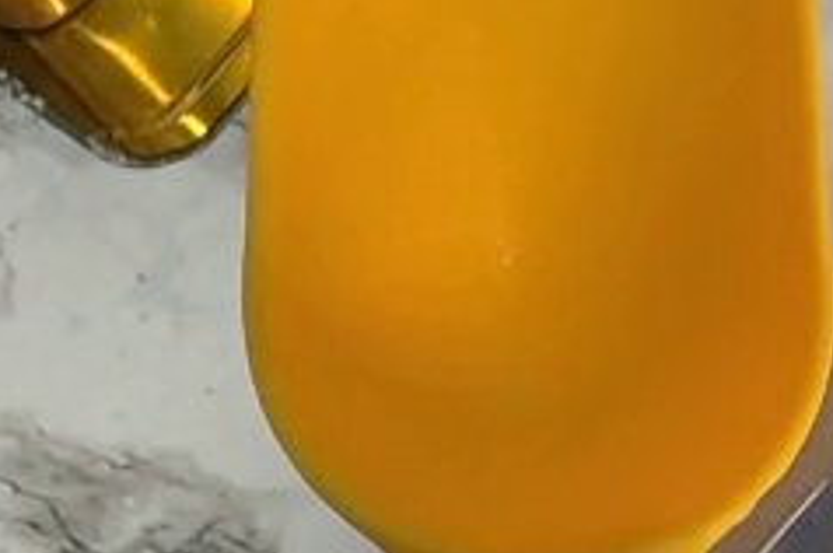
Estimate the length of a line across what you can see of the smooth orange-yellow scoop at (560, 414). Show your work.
Real span ≈ 5.0 cm
Opposite edges: (267, 414), (817, 414)
Apparent span = 817 − 267 = 550 px
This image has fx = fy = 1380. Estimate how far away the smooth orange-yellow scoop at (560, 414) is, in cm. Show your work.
Distance from the camera = focal length × real span ÷ apparent span = 1380 × 5.0 ÷ 550 = 12.5 cm
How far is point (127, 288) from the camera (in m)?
0.28
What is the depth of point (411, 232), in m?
0.13
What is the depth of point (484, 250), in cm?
12.6
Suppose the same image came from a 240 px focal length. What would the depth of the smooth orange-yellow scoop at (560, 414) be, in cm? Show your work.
Distance from the camera = focal length × real span ÷ apparent span = 240 × 5.0 ÷ 550 = 2.2 cm
